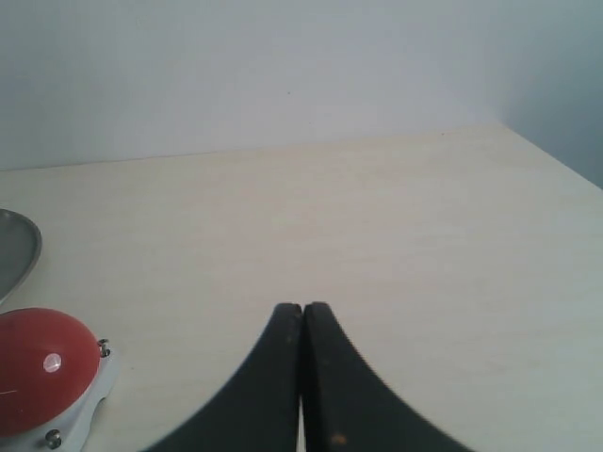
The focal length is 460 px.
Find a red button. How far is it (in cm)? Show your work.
Position in the image: (49, 350)
Edge pixels: (49, 310), (49, 420)
Size in the image = 420 - 310 = 110 px
Physical size ≈ 7.0 cm
Distance = focal length · physical size / size in the image = 460 · 7.0 / 110 = 29.3 cm
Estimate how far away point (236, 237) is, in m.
0.500
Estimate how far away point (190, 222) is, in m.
0.528
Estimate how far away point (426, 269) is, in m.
0.447
